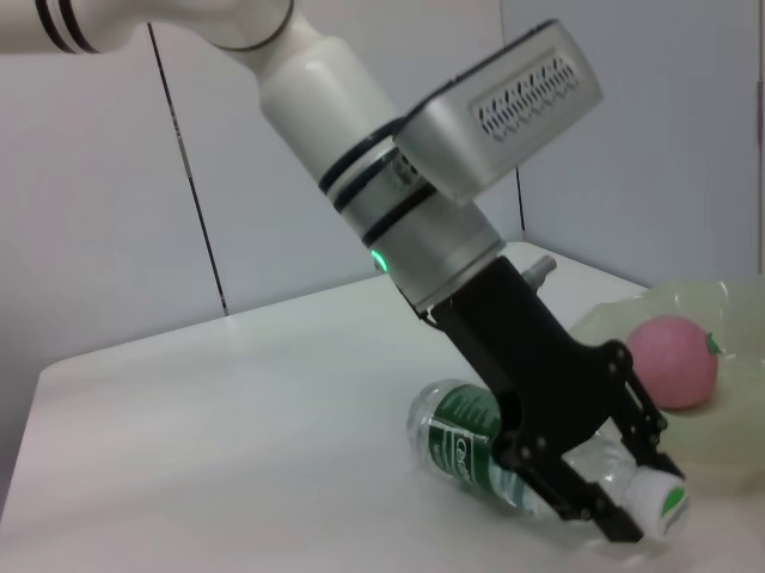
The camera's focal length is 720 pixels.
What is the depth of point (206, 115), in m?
0.80
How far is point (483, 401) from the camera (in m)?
0.44
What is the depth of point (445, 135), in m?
0.29
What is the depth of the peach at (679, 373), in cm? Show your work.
Physical size ≈ 6.5 cm
Edges: (657, 317), (693, 407)
Size in the image = √((693 - 657)² + (407 - 317)²) = 97 px
Distance = focal length × physical size / size in the image = 720 × 6.5 / 97 = 48.2 cm
